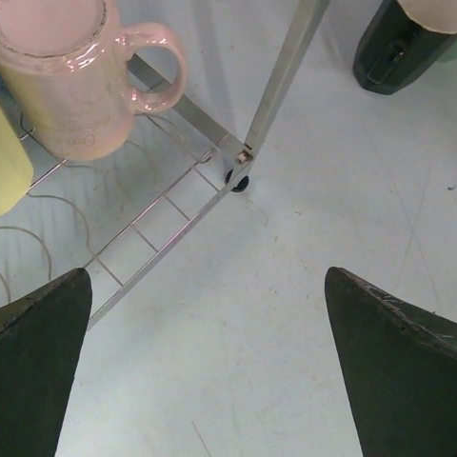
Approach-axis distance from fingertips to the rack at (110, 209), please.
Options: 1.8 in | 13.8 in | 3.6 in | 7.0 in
7.0 in
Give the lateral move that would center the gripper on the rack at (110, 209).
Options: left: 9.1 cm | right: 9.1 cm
left: 9.1 cm
